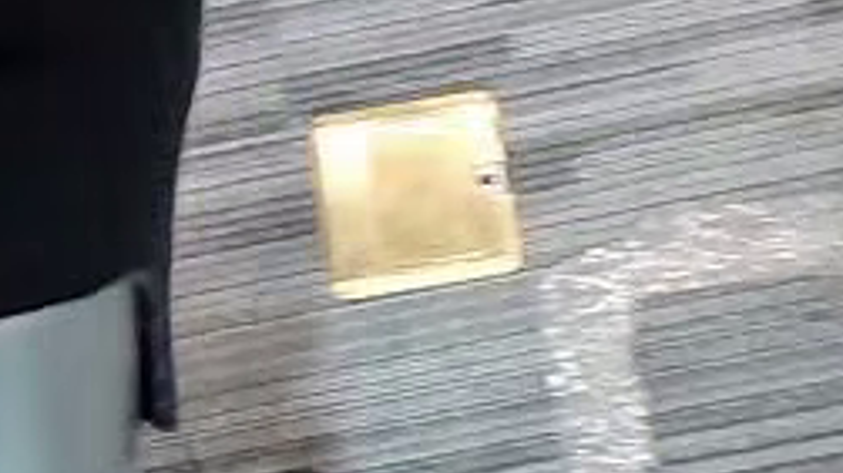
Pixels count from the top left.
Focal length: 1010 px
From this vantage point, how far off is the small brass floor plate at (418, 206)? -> Approx. 58.9 centimeters.
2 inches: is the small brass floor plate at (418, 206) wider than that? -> Yes.
